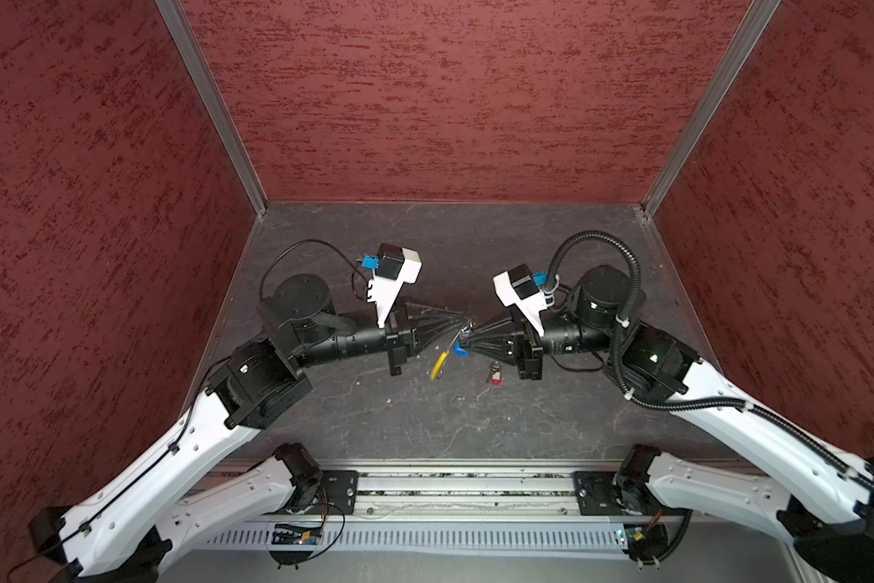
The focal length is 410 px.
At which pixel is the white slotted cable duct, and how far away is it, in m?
(337, 538), 0.698 m
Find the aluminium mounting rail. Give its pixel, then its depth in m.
(384, 494), 0.767 m
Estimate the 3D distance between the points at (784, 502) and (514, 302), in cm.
39.6
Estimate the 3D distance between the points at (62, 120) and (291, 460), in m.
0.630
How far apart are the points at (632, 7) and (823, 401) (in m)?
0.816
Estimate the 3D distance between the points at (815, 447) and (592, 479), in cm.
42.7
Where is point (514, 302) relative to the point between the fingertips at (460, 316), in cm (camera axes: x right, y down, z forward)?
6.5, -2.3, -2.7
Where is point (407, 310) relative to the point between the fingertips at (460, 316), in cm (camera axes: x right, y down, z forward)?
-6.5, -1.5, -3.7
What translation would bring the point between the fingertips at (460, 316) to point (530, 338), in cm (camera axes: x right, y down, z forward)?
9.0, 2.7, -0.7
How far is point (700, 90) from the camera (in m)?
0.989
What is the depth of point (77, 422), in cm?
63.6
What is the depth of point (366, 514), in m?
0.736
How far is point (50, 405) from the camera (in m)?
0.591
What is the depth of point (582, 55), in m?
0.913
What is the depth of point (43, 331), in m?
0.581
